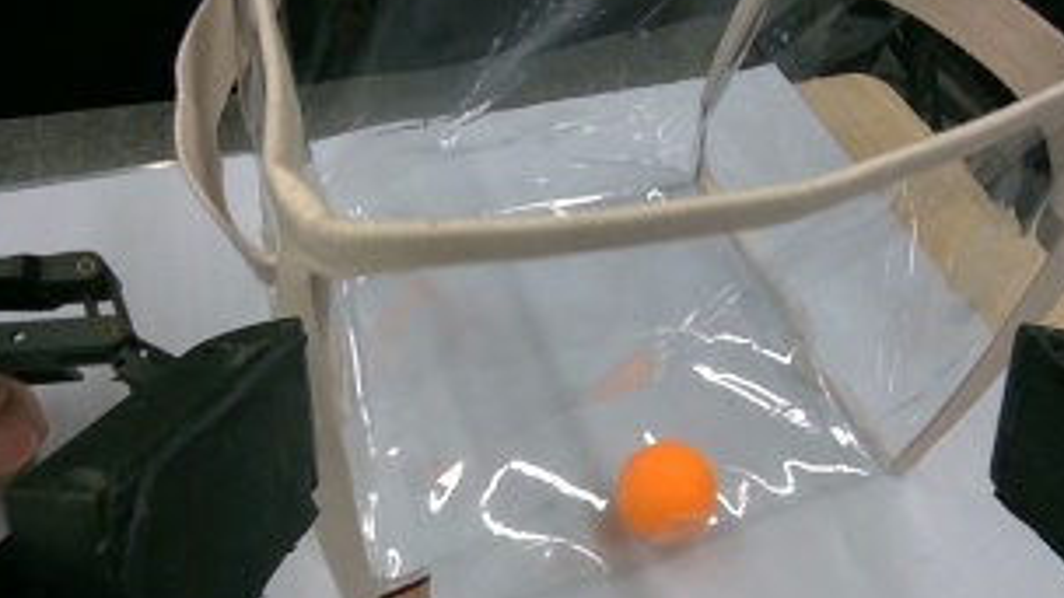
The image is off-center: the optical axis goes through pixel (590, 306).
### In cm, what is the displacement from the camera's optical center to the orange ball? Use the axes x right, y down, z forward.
[3.0, 6.9, 29.5]

